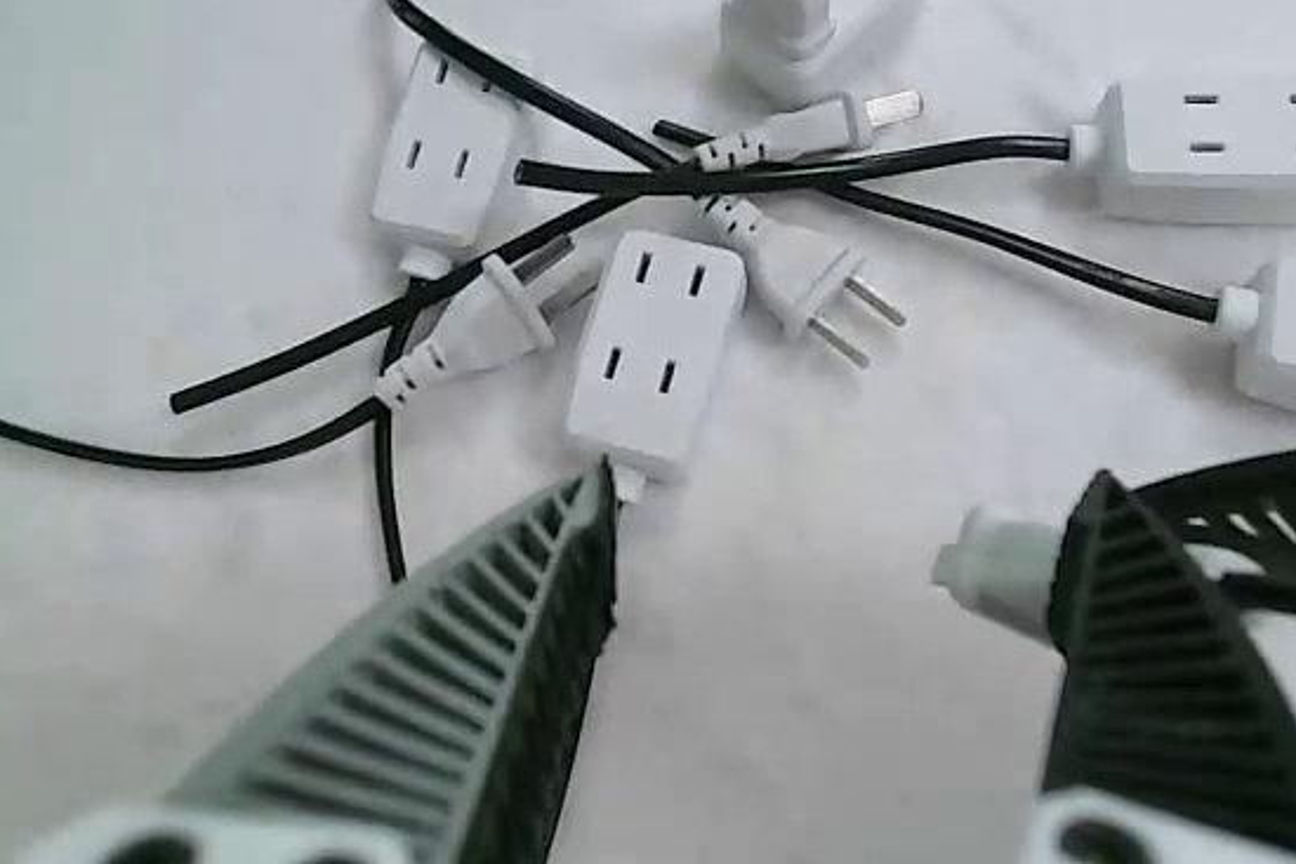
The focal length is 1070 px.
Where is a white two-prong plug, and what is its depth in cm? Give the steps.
Position in the image: (493, 323)
Edge pixels: (454, 297), (519, 356)
Size in pixels = √((519 - 454)² + (356 - 297)²) = 88 px
Physical size ≈ 1.8 cm
Depth = focal length × physical size / size in pixels = 1070 × 1.8 / 88 = 21.9 cm
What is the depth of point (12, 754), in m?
0.204
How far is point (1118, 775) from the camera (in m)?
0.092
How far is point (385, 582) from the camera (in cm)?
20.7
